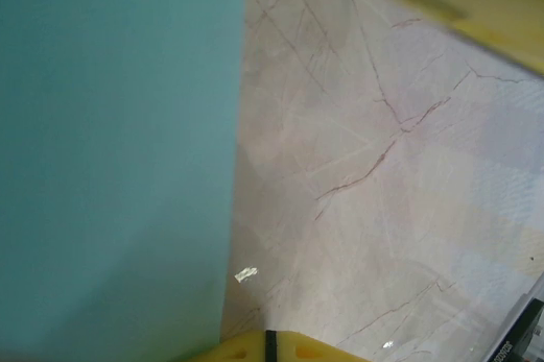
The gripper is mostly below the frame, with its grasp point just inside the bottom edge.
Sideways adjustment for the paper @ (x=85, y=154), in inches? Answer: left 0.9
